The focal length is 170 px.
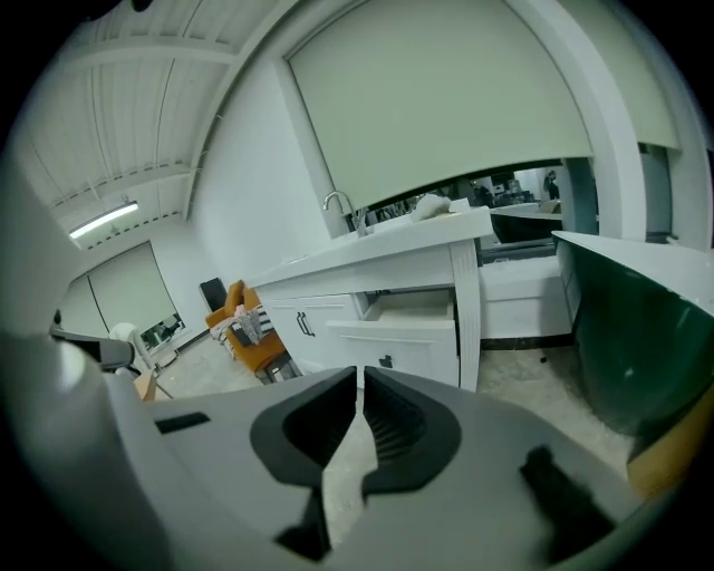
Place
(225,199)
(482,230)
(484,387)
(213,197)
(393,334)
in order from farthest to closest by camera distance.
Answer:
(213,197) > (225,199) > (484,387) > (393,334) > (482,230)

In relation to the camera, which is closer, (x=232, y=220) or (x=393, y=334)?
(x=393, y=334)

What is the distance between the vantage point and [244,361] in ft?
3.437

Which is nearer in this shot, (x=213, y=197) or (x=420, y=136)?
(x=420, y=136)

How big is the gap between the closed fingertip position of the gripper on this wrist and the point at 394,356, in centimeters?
27.8

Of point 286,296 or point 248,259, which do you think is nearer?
point 286,296

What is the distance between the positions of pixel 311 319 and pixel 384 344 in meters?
0.414

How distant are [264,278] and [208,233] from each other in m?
2.987

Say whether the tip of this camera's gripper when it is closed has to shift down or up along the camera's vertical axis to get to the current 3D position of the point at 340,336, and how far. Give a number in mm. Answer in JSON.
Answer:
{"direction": "down", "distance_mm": 71}

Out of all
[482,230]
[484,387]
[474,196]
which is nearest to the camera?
[482,230]

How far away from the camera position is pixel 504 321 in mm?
721

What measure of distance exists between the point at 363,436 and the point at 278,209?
154.6 centimetres

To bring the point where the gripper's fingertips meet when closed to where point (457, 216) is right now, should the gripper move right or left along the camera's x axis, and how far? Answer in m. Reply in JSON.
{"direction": "right", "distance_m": 0.174}

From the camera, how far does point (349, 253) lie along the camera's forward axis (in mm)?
397

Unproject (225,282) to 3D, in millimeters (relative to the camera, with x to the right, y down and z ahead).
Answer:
(-2502, -57, 2663)

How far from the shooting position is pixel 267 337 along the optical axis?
1135 mm

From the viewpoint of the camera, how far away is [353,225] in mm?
1191

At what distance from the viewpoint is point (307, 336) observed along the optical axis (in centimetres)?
76.1

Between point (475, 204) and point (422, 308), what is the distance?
75.0 cm

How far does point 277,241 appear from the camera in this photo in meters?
1.323

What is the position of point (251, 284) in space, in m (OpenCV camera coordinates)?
(-0.559, -0.004, 0.782)

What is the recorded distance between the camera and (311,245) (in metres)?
1.139

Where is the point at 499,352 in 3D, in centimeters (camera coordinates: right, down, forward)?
(78.6, 38.0, 75.6)

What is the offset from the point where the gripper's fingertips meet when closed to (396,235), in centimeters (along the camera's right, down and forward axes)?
(7.9, -15.2, 21.6)

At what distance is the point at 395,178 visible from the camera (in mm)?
864

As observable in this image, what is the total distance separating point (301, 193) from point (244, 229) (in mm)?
1010

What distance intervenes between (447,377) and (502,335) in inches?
29.55
